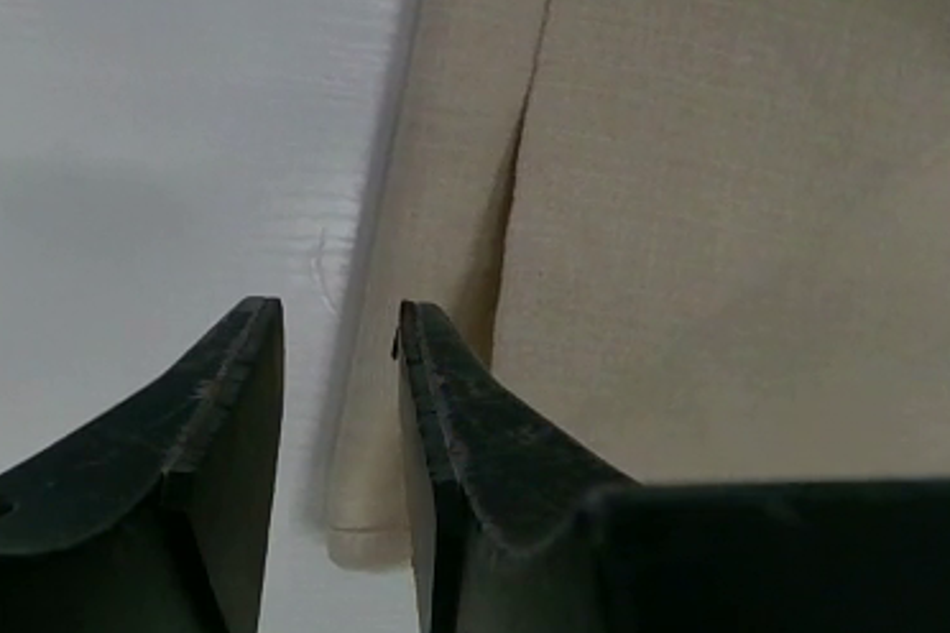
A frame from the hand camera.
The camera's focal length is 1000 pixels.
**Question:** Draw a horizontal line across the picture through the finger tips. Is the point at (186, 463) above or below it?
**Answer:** Below.

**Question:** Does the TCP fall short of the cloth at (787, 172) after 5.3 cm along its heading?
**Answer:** Yes.

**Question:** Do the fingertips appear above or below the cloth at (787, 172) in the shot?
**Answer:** Below.

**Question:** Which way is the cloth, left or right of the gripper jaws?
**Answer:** right

